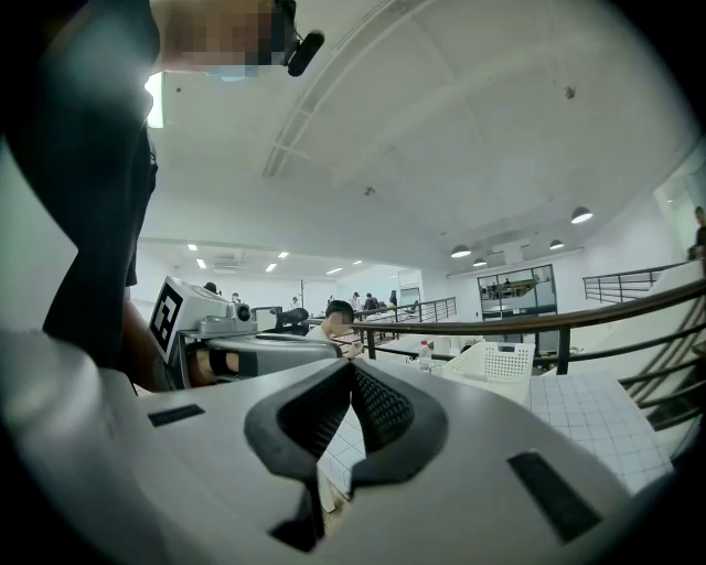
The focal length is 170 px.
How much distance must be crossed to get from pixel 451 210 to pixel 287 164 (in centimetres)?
411.7

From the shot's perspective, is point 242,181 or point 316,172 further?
point 316,172

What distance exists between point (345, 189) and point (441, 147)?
1.984m

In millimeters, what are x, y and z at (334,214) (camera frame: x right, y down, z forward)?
(-371, -1261, 3190)

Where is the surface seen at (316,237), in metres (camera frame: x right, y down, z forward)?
(-0.691, -0.732, 2.975)

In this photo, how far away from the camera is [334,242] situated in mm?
3221

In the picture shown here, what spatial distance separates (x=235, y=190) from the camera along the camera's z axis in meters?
2.129

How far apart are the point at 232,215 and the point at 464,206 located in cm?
526.2

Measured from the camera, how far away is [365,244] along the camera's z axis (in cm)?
369.8

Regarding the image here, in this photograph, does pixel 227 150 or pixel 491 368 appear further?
pixel 227 150

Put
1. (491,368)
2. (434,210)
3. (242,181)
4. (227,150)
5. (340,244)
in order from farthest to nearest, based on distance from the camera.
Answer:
(434,210)
(340,244)
(242,181)
(227,150)
(491,368)

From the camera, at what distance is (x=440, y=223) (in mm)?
4564

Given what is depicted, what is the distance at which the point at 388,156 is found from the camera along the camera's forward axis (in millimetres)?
2420

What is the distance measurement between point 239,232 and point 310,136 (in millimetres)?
1766

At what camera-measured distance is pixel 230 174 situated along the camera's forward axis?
6.712 ft

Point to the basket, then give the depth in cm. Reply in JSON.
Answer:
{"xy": [498, 363], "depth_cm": 53.1}

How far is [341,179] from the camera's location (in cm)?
282.9

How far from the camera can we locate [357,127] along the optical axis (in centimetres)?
185.9
